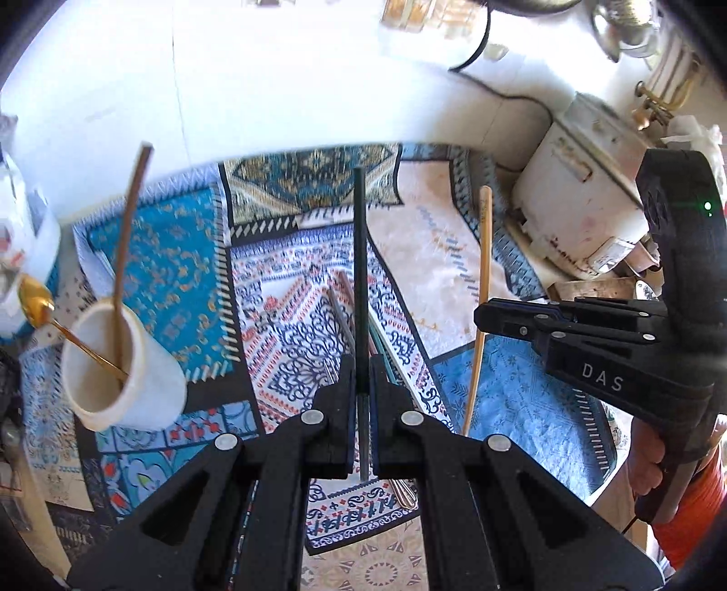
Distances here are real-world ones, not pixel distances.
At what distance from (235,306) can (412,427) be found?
0.777 feet

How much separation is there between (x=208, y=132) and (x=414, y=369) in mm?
348

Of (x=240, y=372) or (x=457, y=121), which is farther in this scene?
(x=457, y=121)

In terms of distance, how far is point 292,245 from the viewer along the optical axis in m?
0.309

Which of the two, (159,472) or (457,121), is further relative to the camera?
(457,121)

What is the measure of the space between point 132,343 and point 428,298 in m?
0.285

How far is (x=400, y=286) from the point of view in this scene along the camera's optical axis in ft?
1.012

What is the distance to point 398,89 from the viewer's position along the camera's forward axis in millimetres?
278

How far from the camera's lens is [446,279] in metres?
0.330

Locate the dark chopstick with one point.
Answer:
(359, 273)

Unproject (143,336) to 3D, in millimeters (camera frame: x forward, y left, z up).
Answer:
(143, 148, -29)

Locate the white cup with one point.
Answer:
(157, 385)

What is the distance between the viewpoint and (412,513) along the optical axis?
0.189 metres

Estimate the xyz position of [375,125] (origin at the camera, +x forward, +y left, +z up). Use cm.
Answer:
(32.0, -1.5, 22.0)

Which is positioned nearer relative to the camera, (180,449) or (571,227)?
(180,449)

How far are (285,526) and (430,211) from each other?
0.409 m

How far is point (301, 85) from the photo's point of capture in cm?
24.2

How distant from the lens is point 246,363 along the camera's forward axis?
0.235m

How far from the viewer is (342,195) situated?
1.228 ft
